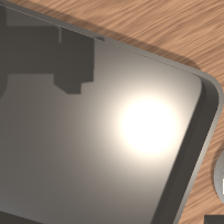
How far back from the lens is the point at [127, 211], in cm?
~32.5 cm

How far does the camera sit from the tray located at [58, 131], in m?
~0.306 m

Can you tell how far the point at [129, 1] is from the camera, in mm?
~297 mm

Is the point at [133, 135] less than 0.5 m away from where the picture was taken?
yes

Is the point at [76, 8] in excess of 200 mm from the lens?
yes

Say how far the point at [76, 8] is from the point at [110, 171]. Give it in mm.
~127 mm

